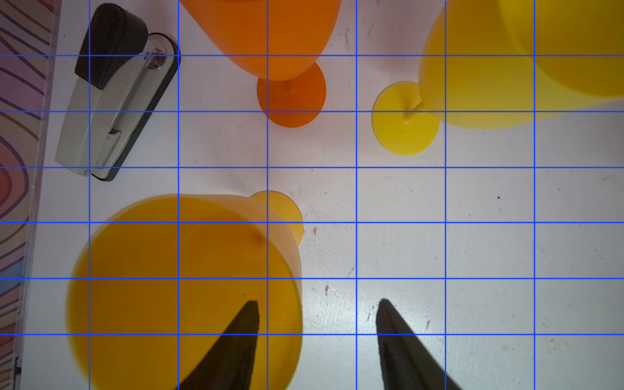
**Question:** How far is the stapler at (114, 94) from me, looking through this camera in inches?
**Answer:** 7.8

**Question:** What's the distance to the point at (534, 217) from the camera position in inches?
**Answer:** 9.8

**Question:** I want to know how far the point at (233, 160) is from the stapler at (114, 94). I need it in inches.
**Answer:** 4.5

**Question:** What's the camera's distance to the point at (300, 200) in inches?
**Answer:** 9.6

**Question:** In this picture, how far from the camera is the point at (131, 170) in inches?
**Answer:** 9.4

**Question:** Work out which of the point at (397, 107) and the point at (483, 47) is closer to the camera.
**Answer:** point at (483, 47)

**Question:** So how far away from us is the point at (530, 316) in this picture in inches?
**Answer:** 10.0

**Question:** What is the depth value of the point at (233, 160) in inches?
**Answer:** 9.5

